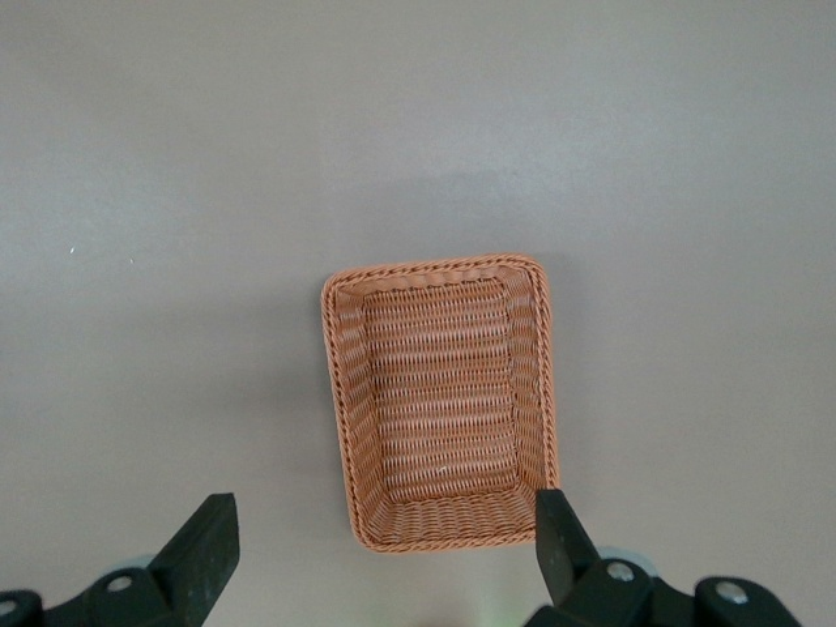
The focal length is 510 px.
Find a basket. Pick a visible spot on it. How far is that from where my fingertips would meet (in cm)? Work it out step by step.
Where the fingertips would meet: pixel (387, 499), depth ≈ 16.4 cm
Basket: pixel (439, 345), depth ≈ 60.8 cm
Ahead = object depth − fingertip depth = 60.8 − 16.4 = 44.4 cm
Right of the fingertips ≈ 3.3 cm
Down from the fingertips ≈ -2.4 cm
Straight-line distance = √(ahead² + right² + down²) = √(44.4² + 3.3² + (-2.4)²) = 44.6 cm
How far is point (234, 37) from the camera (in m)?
0.556
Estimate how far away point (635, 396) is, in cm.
61.2
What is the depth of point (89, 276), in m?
0.614
